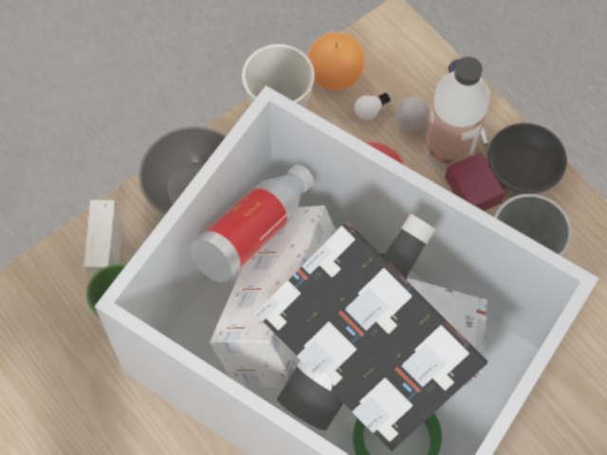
The block at [475, 182] is at a depth of 1.5 m.
The bottle at [249, 224] is at a depth of 1.3 m.
As the crow flies, the block at [475, 182] to the book at [371, 336] is 0.3 m.
The picture puts the surface at [351, 309] at a depth of 1.2 m.
The surface at [304, 282] appears at a camera distance of 1.2 m.
As the crow flies, the bulb at [370, 105] to the bottle at [249, 224] is 0.3 m.
The surface at [533, 181] lies at roughly 1.5 m from the camera.
